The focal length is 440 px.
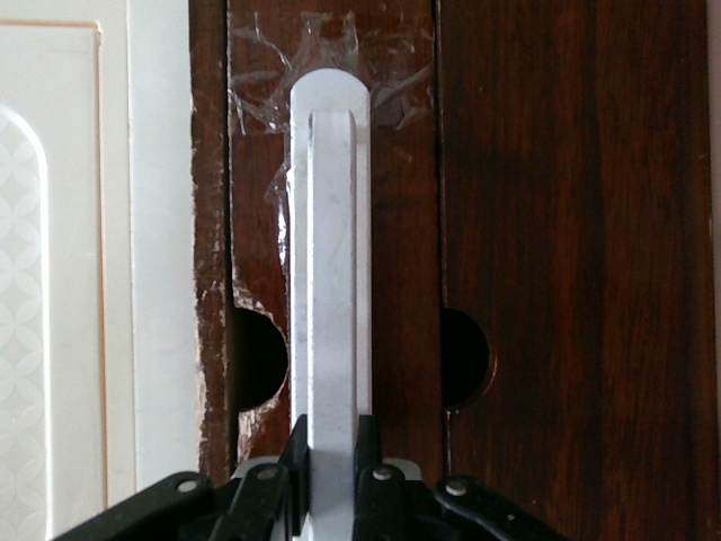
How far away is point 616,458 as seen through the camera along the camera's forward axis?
0.175m

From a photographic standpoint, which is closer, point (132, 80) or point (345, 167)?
point (345, 167)

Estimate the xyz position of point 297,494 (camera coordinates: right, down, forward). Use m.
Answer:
(-0.018, 0.061, 0.121)

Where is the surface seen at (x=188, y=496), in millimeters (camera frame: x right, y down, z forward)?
(-41, 52, 102)

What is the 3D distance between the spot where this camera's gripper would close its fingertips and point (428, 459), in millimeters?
43

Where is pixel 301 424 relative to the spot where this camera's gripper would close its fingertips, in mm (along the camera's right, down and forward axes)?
(-9, -3, -17)

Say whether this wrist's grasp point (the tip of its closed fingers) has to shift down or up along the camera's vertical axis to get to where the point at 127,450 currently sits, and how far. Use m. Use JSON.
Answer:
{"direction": "down", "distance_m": 0.020}

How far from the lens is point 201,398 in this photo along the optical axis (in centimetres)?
16.9

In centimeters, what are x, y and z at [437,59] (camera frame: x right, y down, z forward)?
(2.9, -8.5, 17.1)

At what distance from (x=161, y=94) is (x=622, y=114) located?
18.8 centimetres

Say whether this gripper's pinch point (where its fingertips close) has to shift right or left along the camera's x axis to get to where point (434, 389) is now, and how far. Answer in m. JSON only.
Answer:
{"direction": "right", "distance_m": 0.040}

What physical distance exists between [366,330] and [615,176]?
0.389 ft

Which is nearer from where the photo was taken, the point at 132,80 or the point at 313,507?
the point at 313,507

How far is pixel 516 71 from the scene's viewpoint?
0.172 metres

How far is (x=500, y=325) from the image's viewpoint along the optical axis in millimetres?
173

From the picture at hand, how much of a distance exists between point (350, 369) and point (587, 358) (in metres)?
0.101

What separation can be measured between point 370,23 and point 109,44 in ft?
0.350

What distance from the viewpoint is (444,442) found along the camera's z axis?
0.172 meters

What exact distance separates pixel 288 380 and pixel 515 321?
0.303 feet

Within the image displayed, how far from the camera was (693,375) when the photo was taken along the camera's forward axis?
17.7 cm

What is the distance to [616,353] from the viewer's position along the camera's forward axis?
0.576 ft

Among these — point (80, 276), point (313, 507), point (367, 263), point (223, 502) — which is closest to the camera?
point (223, 502)

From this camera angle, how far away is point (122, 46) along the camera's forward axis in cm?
17.8

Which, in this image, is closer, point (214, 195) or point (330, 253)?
point (330, 253)

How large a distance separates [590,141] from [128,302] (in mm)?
200

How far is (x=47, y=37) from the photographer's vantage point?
17.7 centimetres

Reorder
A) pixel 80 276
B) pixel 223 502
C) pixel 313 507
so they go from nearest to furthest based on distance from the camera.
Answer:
pixel 223 502, pixel 313 507, pixel 80 276
